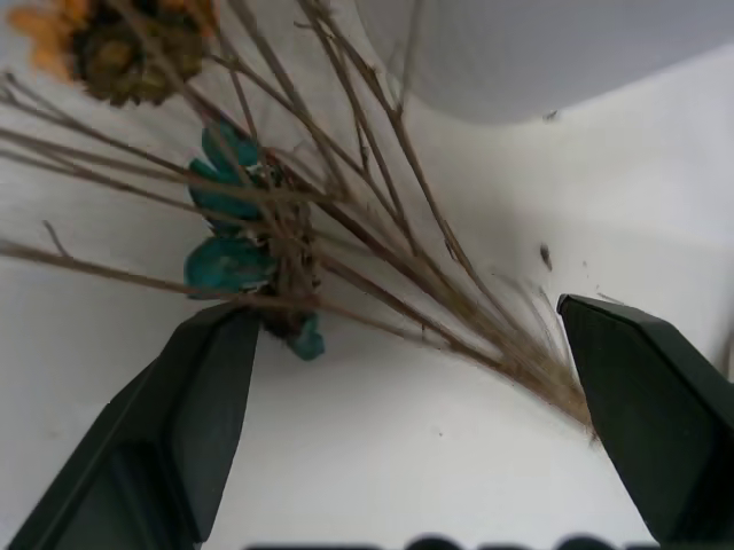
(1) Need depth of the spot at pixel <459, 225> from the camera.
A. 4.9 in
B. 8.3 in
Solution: A.
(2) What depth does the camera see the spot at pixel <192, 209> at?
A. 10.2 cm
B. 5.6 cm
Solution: A.
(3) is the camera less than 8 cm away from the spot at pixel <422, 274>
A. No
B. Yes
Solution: A.
